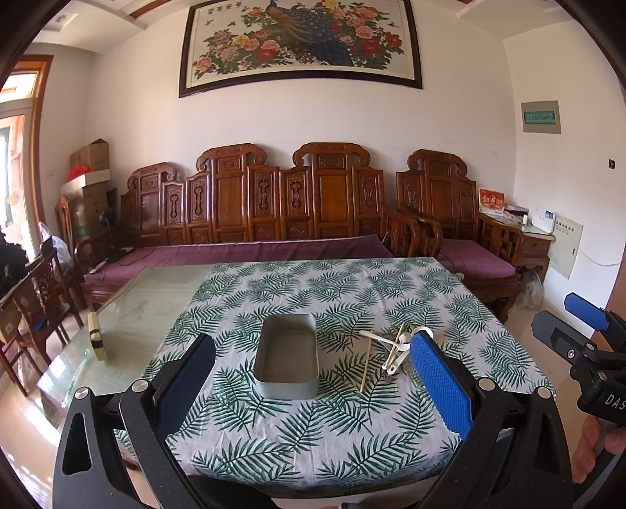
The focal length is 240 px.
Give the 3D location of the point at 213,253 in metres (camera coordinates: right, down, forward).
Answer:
(-0.613, -0.083, 1.394)

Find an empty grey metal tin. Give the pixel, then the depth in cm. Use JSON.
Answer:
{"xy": [287, 352], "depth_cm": 51.8}

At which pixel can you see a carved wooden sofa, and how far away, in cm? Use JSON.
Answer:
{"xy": [273, 208], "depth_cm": 156.2}

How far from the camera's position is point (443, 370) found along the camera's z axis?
0.080m

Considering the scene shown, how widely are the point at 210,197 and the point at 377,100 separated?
1.366 m

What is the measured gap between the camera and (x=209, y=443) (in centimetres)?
29.9

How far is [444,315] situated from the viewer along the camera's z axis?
616 mm

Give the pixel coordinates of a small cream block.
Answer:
[95, 335]

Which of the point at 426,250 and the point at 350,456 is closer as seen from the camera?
the point at 350,456

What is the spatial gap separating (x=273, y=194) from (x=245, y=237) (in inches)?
13.78

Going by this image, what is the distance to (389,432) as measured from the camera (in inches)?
12.86

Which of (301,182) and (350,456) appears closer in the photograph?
(350,456)

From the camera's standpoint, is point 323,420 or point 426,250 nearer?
point 323,420

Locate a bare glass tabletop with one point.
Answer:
[148, 309]

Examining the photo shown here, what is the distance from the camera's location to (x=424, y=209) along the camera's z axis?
1559mm

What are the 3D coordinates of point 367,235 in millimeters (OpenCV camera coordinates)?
(365, -206, 1579)

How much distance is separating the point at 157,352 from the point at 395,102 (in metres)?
1.907

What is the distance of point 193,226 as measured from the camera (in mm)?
1574

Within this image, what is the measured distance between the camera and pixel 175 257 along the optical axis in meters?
1.359

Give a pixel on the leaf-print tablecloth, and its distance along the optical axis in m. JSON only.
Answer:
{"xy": [313, 439], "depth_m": 0.325}

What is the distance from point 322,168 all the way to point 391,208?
1.831ft

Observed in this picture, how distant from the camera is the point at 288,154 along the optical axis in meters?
1.521
